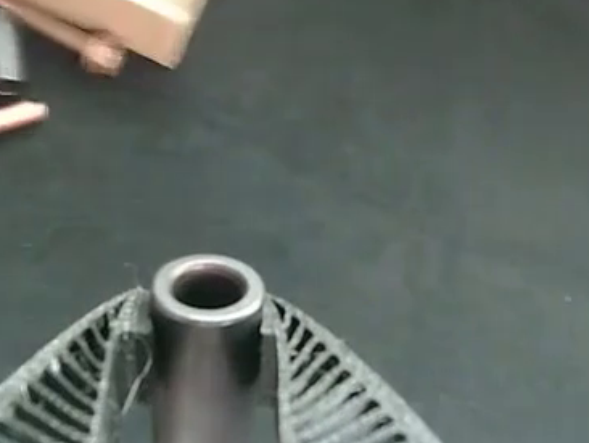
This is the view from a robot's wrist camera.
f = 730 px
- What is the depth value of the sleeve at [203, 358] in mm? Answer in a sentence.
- In this image, the depth of the sleeve at [203, 358] is roughly 121 mm.
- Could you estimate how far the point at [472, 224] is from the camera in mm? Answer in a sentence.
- The point at [472, 224] lies at roughly 381 mm from the camera.
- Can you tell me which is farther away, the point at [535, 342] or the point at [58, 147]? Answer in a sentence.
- Between the point at [535, 342] and the point at [58, 147], the more distant from the lens is the point at [535, 342].
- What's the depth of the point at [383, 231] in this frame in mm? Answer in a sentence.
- As far as I can tell, the point at [383, 231] is 363 mm from the camera.
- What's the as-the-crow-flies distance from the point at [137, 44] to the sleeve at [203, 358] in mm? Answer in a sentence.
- A string stretched from the point at [137, 44] to the sleeve at [203, 358] would measure 246 mm.
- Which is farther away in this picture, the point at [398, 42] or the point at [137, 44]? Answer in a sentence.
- As for the point at [398, 42] and the point at [137, 44], the farther away is the point at [398, 42].
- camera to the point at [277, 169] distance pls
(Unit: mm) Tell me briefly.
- The depth of the point at [277, 169] is 353 mm.
